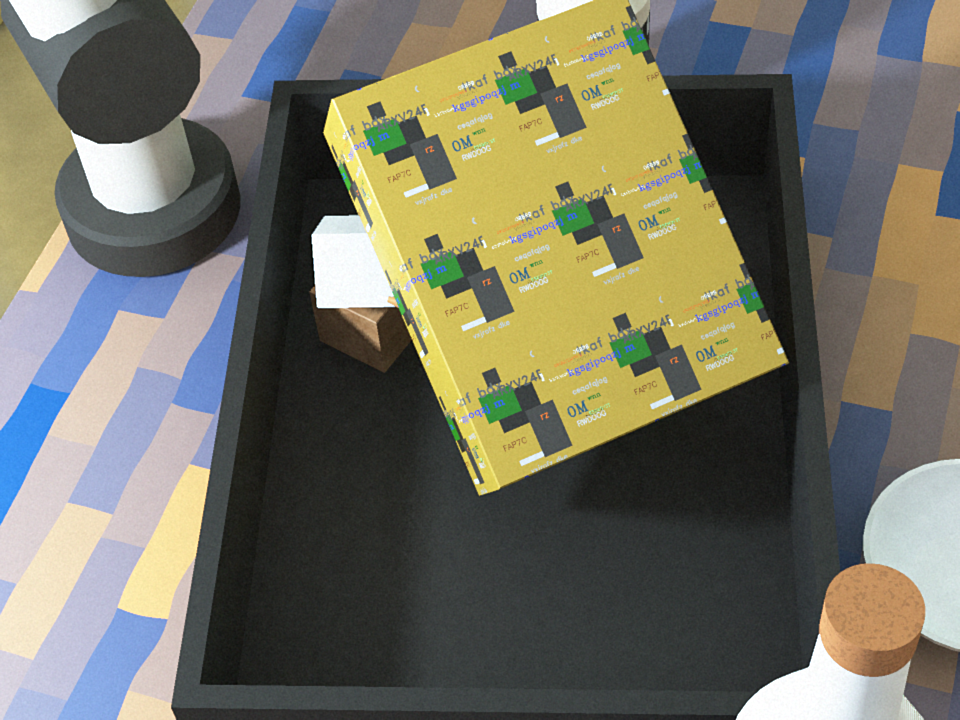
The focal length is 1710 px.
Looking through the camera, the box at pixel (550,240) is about 822 millimetres away.
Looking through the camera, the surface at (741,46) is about 1105 millimetres away.
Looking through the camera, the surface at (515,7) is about 1140 millimetres away.
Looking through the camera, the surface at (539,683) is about 836 millimetres away.
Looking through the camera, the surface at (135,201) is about 991 millimetres away.
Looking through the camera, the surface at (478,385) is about 808 millimetres away.
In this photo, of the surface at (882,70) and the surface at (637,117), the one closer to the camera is the surface at (637,117).
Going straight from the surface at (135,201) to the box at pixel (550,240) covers 290 millimetres.
